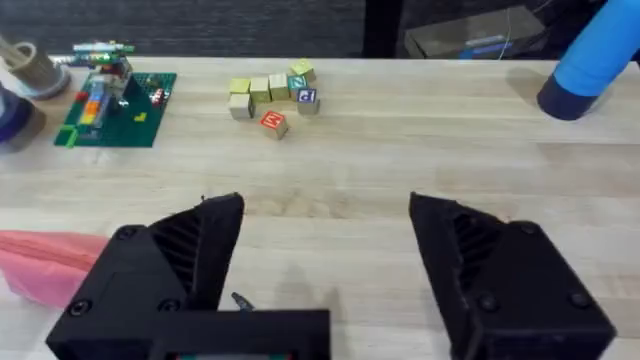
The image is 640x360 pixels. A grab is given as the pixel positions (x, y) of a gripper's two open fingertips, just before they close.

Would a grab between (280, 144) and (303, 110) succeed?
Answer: No

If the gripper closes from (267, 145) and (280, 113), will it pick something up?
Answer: Yes

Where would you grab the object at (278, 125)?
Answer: [[263, 147], [287, 113]]

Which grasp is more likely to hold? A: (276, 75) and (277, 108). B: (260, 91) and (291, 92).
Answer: A

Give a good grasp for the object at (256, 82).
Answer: [[218, 113], [267, 105]]

